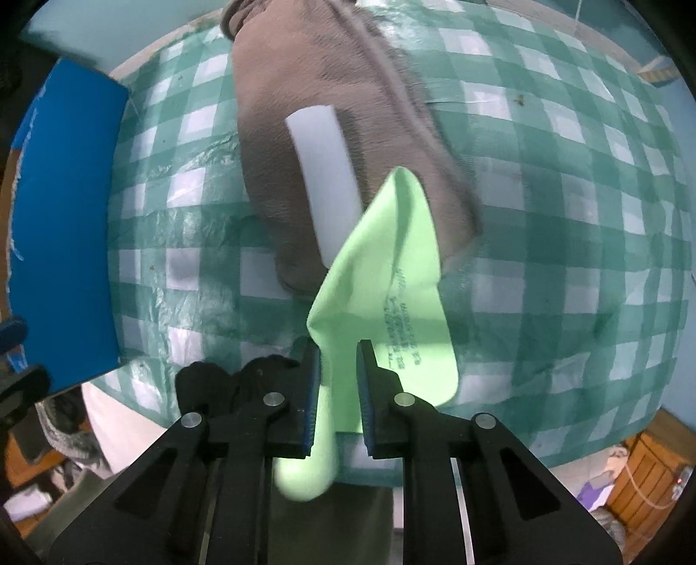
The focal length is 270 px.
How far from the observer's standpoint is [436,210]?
10.5cm

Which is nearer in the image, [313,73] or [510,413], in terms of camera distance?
[313,73]

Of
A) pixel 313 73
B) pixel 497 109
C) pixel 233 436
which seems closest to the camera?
pixel 233 436

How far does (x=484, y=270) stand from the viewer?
0.130m

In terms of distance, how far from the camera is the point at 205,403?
12.8cm

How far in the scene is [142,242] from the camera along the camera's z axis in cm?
17.1

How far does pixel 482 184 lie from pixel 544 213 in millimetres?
44

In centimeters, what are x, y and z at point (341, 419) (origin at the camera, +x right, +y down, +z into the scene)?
(0.2, 8.3, 14.6)

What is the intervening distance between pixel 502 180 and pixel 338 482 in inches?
8.90

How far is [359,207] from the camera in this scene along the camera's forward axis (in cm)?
10.1

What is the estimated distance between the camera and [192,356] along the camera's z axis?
16.9 centimetres

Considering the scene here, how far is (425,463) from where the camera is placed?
0.165 ft

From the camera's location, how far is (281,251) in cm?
12.5

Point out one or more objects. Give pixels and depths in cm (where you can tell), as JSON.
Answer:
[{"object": "light green cloth", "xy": [383, 277], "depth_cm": 11.6}, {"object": "green checked table", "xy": [566, 196]}, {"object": "white label", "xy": [323, 174], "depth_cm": 9.5}]

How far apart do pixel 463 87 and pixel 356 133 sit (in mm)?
96

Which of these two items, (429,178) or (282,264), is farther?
(282,264)

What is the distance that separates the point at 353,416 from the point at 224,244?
131mm

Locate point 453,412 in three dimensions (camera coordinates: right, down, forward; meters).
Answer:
(0.070, 0.079, 0.138)
